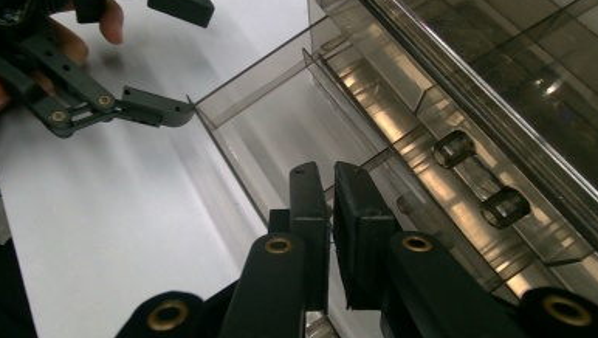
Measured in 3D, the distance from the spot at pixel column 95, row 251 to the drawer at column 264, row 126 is 0.132 m.
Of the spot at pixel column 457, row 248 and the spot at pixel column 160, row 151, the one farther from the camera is the spot at pixel column 160, row 151.
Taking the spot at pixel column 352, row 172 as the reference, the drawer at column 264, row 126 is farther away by 0.131 m.
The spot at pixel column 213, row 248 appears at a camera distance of 0.201 m.
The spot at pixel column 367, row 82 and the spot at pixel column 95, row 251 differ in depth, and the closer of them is the spot at pixel column 367, row 82.
